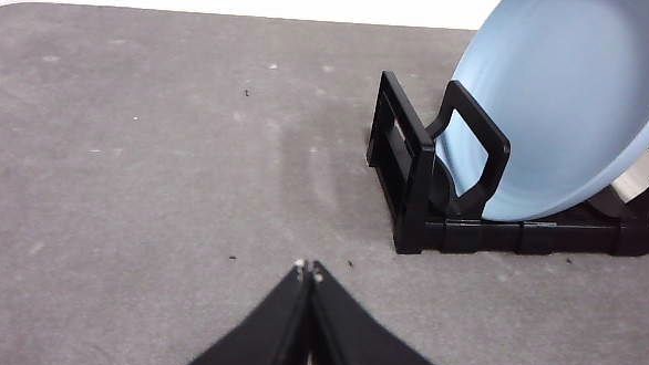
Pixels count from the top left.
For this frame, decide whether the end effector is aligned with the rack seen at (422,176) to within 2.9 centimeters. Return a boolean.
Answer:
false
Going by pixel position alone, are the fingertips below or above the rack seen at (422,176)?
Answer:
The fingertips appear below the rack seen at (422,176) in the picture.
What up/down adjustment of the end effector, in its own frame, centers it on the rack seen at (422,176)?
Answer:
Go 3.0 centimeters down.
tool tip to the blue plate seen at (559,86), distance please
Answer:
Looks like 28.4 centimeters.
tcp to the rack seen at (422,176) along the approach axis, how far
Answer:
About 15.8 centimeters along the axis.
